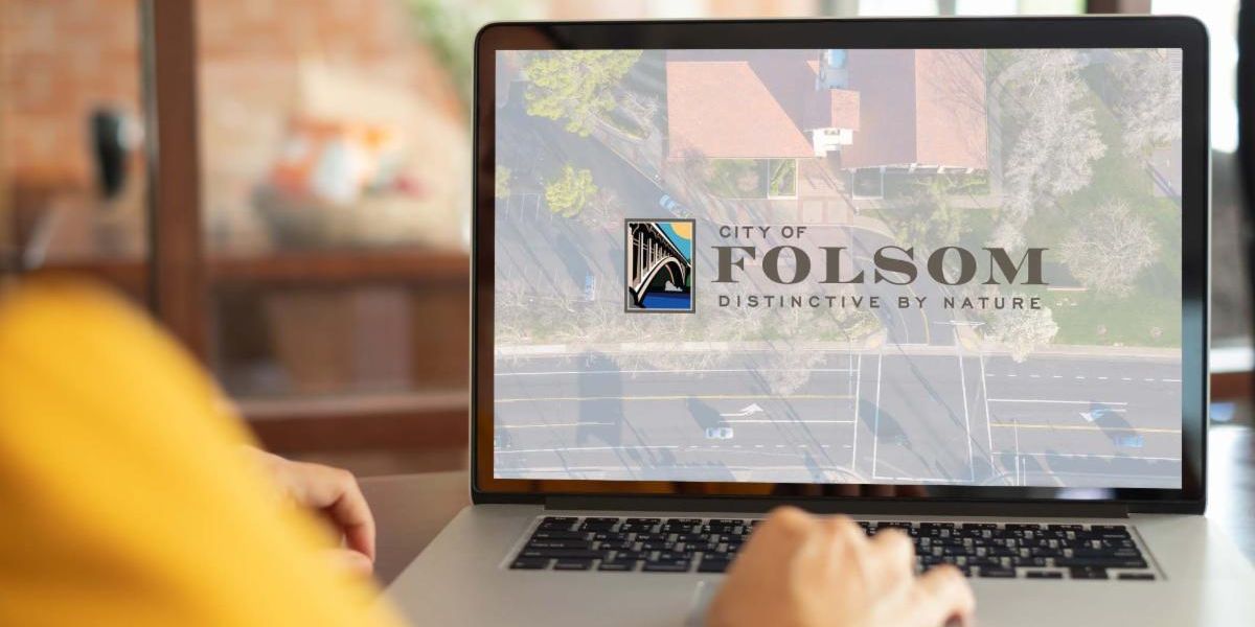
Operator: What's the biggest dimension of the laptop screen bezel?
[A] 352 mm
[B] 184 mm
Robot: A
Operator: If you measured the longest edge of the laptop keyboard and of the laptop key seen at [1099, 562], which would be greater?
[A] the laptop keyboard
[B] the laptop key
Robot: A
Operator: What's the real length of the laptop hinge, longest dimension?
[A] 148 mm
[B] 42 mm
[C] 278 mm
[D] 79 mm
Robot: C
